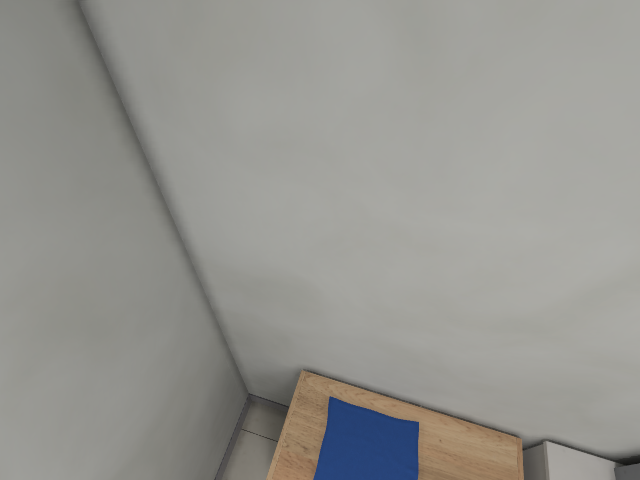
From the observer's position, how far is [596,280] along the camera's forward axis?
0.60m

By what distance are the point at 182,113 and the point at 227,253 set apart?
38.1 centimetres

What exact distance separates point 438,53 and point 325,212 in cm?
32.7

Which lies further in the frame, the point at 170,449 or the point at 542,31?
the point at 170,449

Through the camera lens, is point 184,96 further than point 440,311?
No

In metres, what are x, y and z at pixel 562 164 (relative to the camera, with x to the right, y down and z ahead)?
(0.312, -0.097, 0.461)

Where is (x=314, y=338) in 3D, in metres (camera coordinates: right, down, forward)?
(-0.017, 0.308, 1.122)

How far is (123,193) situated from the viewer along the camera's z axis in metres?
0.66

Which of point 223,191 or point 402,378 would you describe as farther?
point 402,378

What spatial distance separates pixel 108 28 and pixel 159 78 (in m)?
0.09

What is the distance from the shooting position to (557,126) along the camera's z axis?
42.8cm

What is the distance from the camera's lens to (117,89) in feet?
1.91

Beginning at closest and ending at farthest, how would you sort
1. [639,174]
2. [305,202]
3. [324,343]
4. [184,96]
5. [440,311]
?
[639,174] < [184,96] < [305,202] < [440,311] < [324,343]

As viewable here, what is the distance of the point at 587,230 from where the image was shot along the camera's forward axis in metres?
0.53

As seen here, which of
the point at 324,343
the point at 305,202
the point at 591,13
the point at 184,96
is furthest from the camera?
the point at 324,343

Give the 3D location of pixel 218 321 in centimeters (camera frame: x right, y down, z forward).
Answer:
(-35.4, 28.5, 125.2)

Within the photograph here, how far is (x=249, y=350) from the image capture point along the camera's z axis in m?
1.40

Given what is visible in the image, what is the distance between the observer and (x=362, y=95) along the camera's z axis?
46.9 centimetres

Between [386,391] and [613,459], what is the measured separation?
74.5cm

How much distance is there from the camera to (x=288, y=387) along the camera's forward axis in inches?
64.37

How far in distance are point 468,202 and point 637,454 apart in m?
1.15

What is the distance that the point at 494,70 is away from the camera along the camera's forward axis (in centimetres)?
40.1

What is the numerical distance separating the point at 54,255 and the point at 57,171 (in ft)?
0.42
